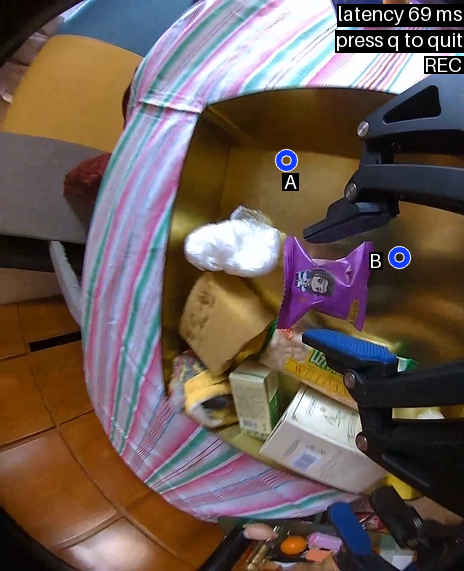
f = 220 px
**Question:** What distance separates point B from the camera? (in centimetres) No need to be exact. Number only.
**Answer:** 13

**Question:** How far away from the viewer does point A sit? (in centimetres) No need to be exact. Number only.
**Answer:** 16

